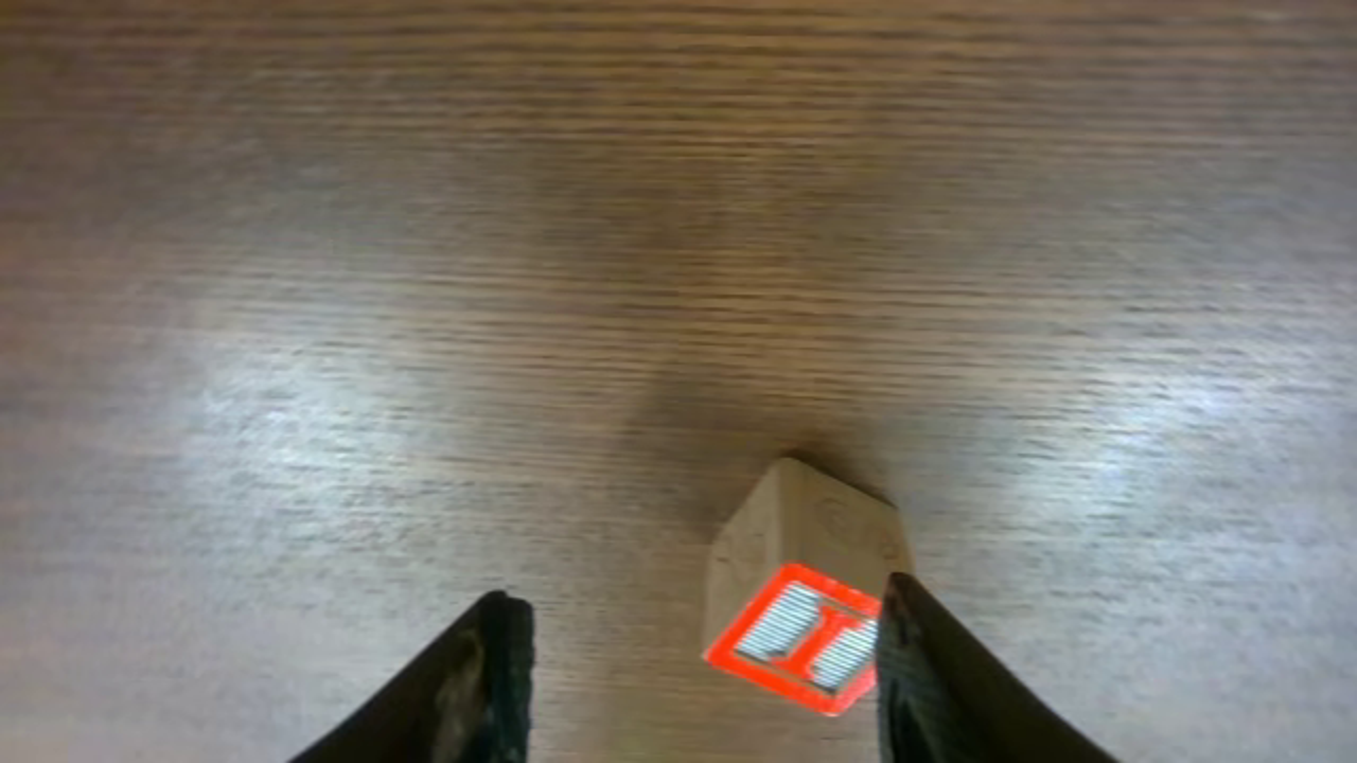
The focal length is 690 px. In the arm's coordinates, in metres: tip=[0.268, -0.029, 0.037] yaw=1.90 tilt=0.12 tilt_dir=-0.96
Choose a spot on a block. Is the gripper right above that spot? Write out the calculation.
Block: at (808, 549)
Where the gripper would land: (702, 438)
Offset right in the image ≈ 0.020 m
Offset up in the image ≈ -0.007 m
Image right, in the arm's axes = (cos(yaw), sin(yaw)) = (cos(1.90), sin(1.90)) = (-0.323, 0.946)
Image up, in the arm's axes = (-sin(yaw), cos(yaw)) = (-0.946, -0.323)
Move = offset right × image right + offset up × image up = 0.020 × (-0.323, 0.946) + (-0.007) × (-0.946, -0.323) = (0.000, 0.021) m
Goal = tip + move = (0.268, -0.029) + (0.000, 0.021) = (0.268, -0.008) m
Distance to move = √(0.000² + 0.021²) = 0.021 m
Lined up (within 0.02 m)? 0.021 ≥ 0.02, so no
